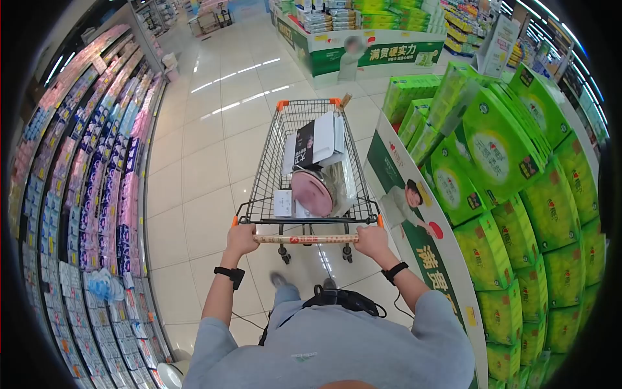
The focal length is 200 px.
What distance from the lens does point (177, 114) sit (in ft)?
7.30

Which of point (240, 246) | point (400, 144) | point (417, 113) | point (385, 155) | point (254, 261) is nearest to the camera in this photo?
point (240, 246)

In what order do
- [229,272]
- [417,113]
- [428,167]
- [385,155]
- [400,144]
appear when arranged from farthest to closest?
[385,155], [400,144], [428,167], [417,113], [229,272]

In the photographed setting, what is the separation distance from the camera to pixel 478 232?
0.60 metres

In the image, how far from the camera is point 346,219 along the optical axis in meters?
0.69

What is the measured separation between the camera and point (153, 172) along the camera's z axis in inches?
74.37

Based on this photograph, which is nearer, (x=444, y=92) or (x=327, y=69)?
(x=444, y=92)

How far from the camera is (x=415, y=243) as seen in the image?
116.0 cm

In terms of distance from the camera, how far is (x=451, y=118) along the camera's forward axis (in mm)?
597

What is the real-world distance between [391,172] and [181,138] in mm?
2400

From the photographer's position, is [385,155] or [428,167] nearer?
[428,167]

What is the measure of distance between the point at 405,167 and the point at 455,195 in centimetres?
36.1

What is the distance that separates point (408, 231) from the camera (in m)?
1.23

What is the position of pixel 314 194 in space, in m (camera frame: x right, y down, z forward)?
(0.019, 0.033, 1.102)

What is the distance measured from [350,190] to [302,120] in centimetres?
64.3

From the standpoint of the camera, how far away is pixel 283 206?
3.534 feet

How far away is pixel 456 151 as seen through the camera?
61.7 cm

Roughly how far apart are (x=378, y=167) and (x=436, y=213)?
0.64 metres

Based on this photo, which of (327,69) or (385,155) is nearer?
(385,155)

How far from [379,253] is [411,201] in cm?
70.7

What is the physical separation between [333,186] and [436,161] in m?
0.56

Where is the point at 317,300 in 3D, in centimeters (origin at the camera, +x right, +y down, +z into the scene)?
(1.8, 31.4, 49.8)

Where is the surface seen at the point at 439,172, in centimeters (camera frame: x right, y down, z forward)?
(59.6, -7.6, 78.3)
